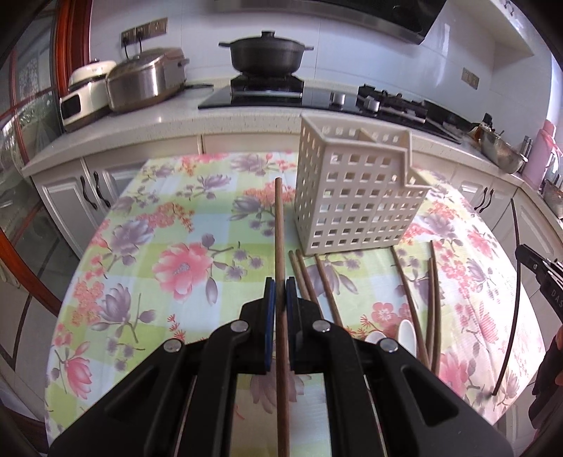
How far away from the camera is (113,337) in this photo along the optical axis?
0.533 feet

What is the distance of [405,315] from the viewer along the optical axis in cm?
20.6

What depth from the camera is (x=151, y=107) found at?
1.696 ft

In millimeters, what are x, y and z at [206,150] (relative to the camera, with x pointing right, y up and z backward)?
(-171, 186, -453)

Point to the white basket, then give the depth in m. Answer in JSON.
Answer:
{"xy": [355, 197], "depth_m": 0.203}

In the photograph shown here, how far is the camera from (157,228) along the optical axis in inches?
11.11

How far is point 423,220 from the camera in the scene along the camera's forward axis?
0.334m

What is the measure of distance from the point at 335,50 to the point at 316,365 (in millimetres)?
1088

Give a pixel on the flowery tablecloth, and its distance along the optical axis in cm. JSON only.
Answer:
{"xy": [148, 246], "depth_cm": 25.8}

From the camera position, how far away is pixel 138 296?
8.03 inches

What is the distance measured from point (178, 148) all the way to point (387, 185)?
44.2 centimetres

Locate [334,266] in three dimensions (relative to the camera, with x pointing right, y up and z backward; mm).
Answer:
(65, -42, -255)

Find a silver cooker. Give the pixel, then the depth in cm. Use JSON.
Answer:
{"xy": [146, 79], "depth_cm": 44.6}

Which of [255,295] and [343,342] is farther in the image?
[255,295]

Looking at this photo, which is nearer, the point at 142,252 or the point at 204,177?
the point at 142,252

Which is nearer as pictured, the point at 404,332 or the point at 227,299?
the point at 404,332

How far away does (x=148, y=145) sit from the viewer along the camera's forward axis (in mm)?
412

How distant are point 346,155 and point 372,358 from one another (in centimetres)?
15.2

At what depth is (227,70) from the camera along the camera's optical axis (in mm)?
749

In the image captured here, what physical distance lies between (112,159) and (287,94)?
1.705ft
